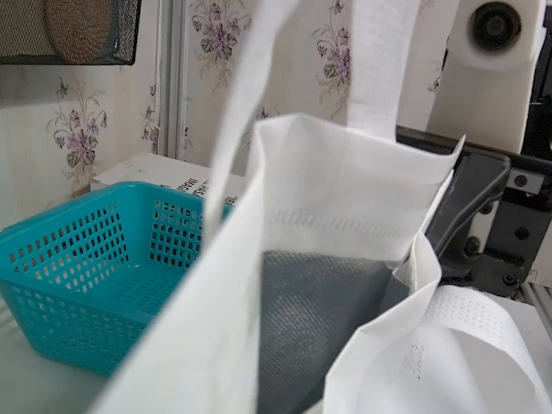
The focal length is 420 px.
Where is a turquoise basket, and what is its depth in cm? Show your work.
Location: (85, 266)
Endpoints: (20, 327), (181, 192)
Span in the image = sqrt((181 - 20)**2 + (327 - 192)**2) = 210 px
Actual span ~ 24.7 cm
Depth = focal length * actual span / span in the image = 420 * 24.7 / 210 = 49.4 cm
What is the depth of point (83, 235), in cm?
49.3
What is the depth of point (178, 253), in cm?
57.9
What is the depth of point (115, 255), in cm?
55.0
